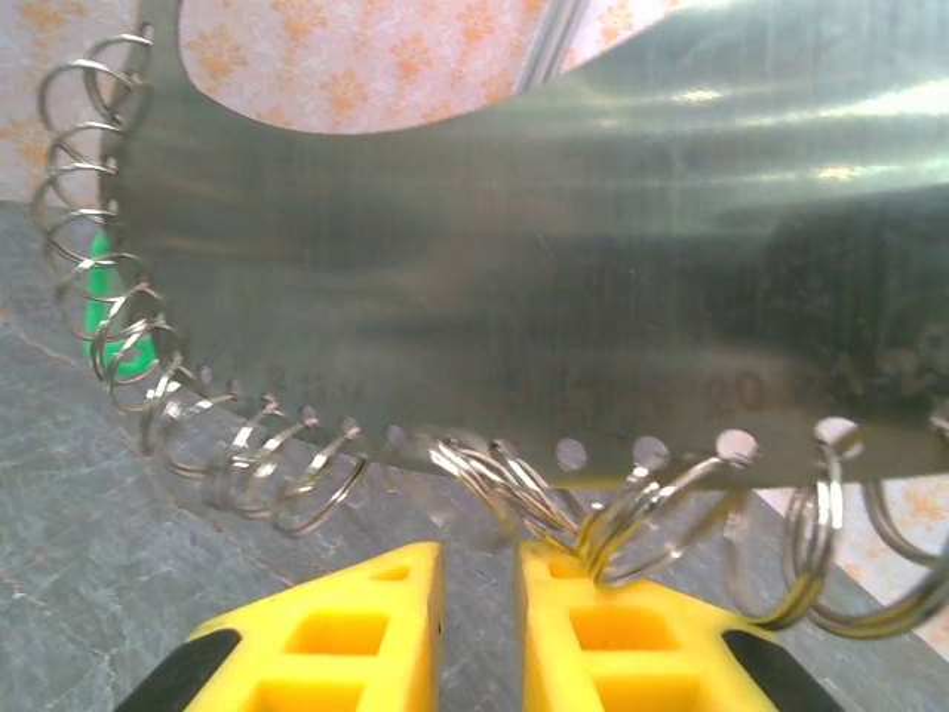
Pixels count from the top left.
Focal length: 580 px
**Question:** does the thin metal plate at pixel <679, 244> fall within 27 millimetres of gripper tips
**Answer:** No.

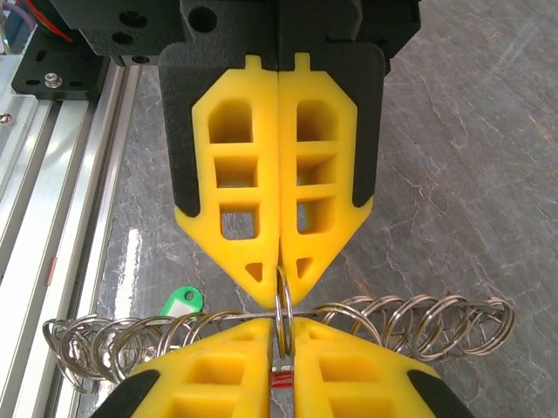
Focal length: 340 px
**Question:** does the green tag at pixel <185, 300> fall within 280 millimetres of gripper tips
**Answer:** Yes.

